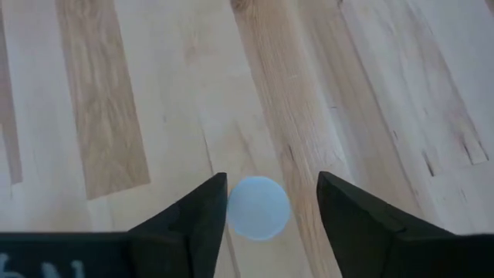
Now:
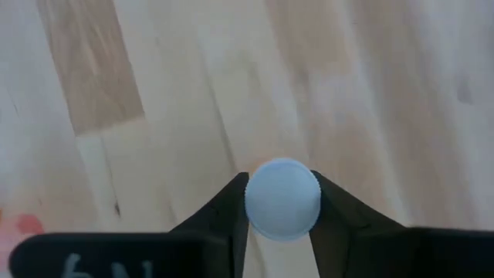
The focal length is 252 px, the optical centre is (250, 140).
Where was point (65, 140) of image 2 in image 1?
[78, 203]
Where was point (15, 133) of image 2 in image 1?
[34, 196]
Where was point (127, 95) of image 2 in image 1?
[136, 163]
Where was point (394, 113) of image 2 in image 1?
[369, 183]
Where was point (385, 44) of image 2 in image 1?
[357, 123]
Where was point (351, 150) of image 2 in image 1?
hidden
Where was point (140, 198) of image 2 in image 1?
hidden
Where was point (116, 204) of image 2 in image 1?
hidden
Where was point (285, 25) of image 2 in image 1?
[272, 106]
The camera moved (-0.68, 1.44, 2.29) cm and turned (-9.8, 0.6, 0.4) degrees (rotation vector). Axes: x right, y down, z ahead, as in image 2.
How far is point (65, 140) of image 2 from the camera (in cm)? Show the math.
In image 1: (78, 203)
Lens distortion: small
Without the rotation = (78, 203) rotated by (9.8, -0.6, -0.4) degrees = (79, 160)
Disparity in y = 160 - 140 = 20 px
Pixels from centre = 160 - 140 = 20 px
Depth = (focal length × move down - pixels from centre × move ahead) / disparity = (252 × 1.44 - 20 × 2.29) / 20 = (362.88 - 45.8) / 20 = 317.08 / 20 = 15.9 cm
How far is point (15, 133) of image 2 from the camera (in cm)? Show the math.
In image 1: (34, 196)
Lens distortion: small
Without the rotation = (34, 196) rotated by (9.8, -0.6, -0.4) degrees = (35, 154)
Disparity in y = 154 - 133 = 21 px
Pixels from centre = 154 - 140 = 14 px
Depth = (focal length × move down - pixels from centre × move ahead) / disparity = (252 × 1.44 - 14 × 2.29) / 21 = (362.88 - 32.06) / 21 = 330.82 / 21 = 15.8 cm
